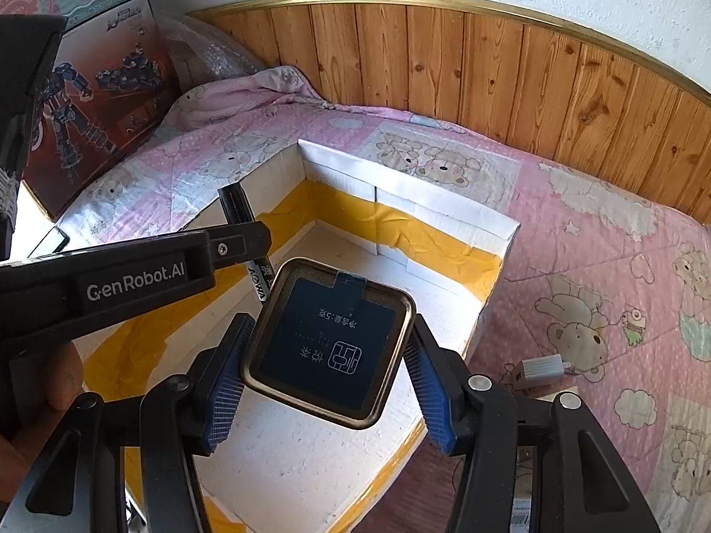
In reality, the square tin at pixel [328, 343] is 0.047 metres wide.
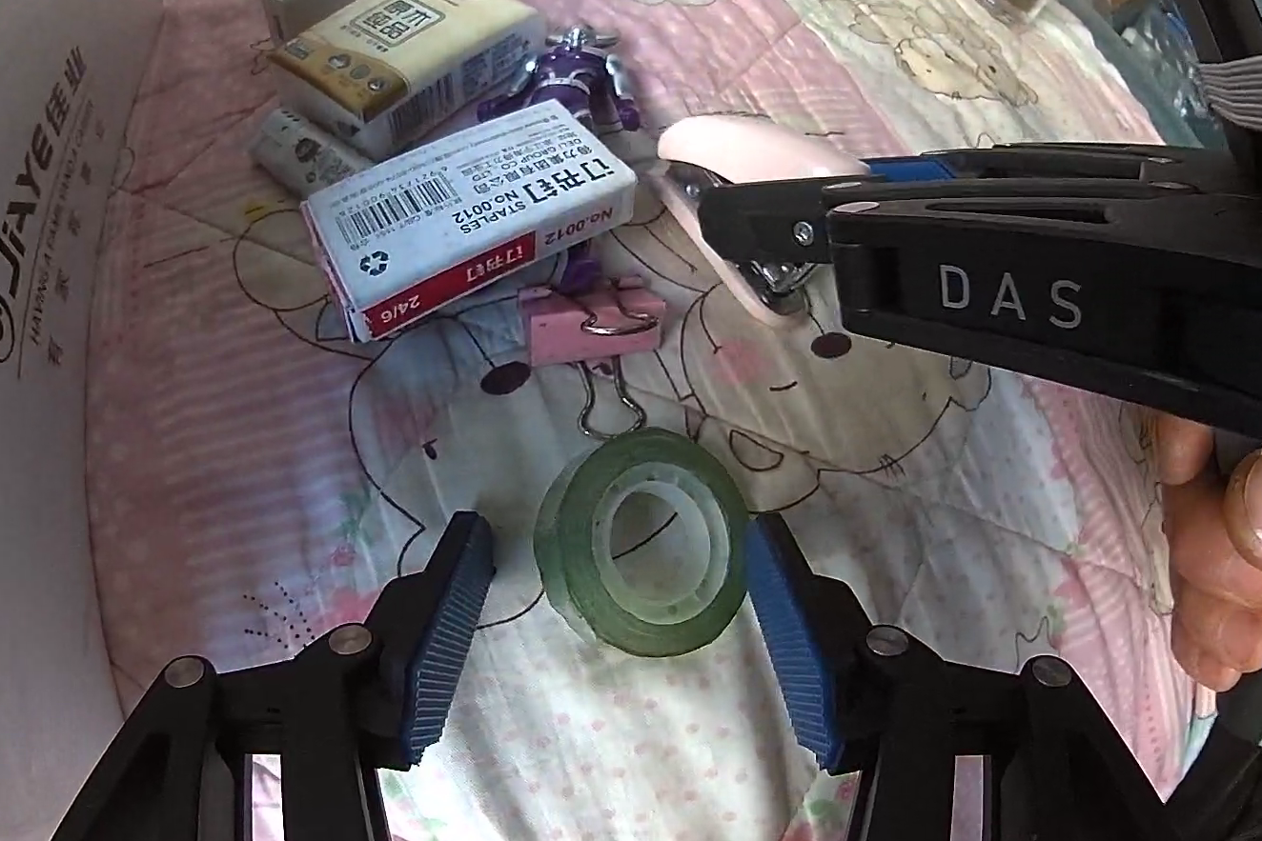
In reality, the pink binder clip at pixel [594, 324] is 0.016 metres wide.
